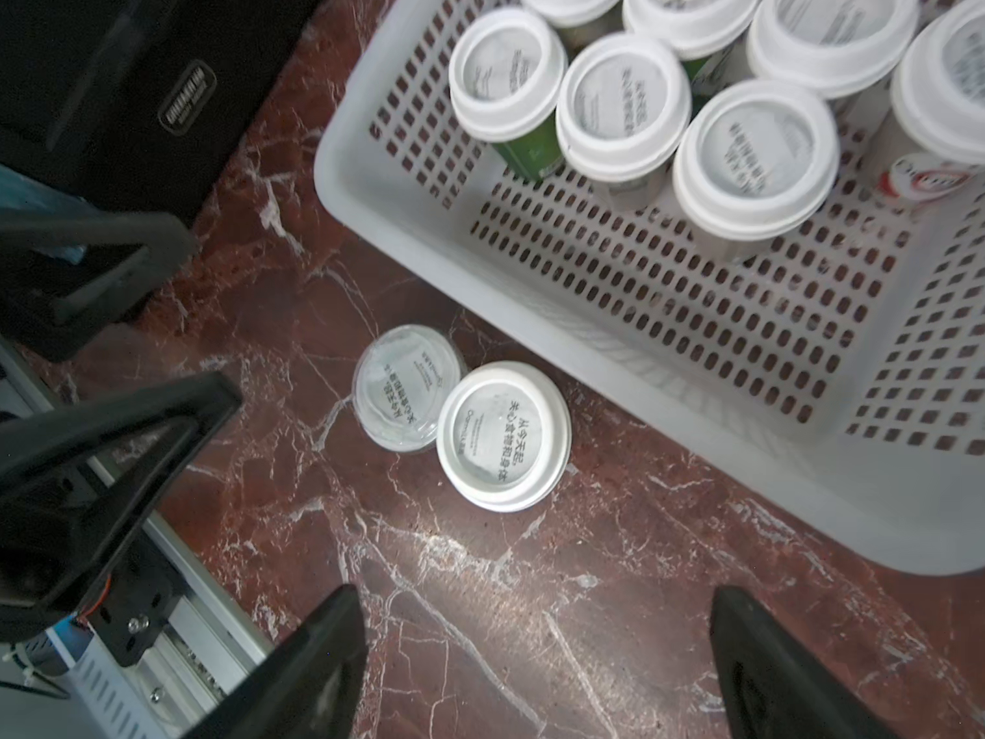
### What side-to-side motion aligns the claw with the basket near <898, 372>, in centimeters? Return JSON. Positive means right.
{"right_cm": 18.3}

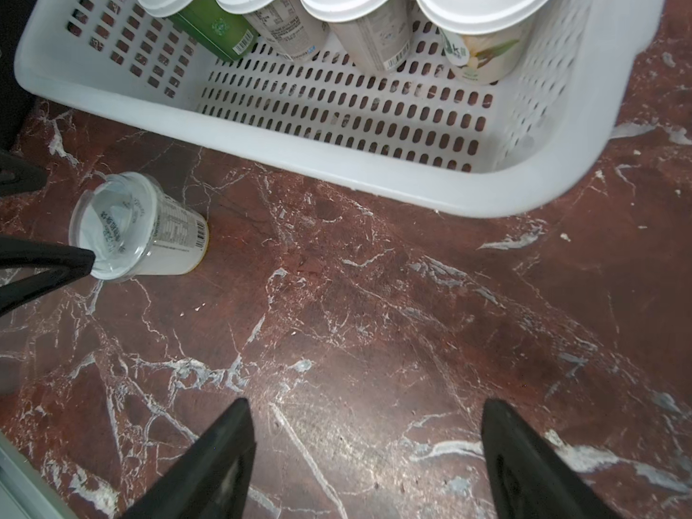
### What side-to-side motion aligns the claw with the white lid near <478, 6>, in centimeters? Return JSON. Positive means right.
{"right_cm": 5.0}

